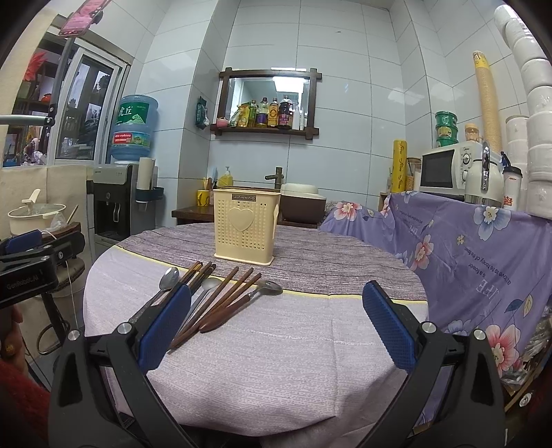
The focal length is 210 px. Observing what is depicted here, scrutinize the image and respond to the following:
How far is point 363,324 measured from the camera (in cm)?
24.6

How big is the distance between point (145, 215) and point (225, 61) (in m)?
1.338

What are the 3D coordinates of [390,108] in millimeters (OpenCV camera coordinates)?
(867, -867, 1273)

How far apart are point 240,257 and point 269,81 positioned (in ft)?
4.705

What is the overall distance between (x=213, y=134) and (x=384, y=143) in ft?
4.152

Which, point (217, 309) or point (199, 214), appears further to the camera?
point (199, 214)

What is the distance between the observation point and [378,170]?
1371 millimetres

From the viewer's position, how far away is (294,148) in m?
1.406

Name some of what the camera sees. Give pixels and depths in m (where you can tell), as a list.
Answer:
- microwave [449,169]: 0.723 m
- floral purple cloth [483,248]

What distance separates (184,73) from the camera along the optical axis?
39.11 inches

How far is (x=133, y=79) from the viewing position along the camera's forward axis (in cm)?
97.2

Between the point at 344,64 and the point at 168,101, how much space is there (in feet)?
4.294

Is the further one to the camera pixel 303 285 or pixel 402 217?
pixel 402 217

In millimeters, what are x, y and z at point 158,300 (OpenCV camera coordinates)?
(-171, 114, 259)

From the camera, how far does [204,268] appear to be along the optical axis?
0.385 m

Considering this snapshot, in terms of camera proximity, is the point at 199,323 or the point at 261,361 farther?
the point at 199,323

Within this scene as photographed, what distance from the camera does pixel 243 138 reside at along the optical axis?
1.425 metres

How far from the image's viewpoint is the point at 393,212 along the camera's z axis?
3.693ft
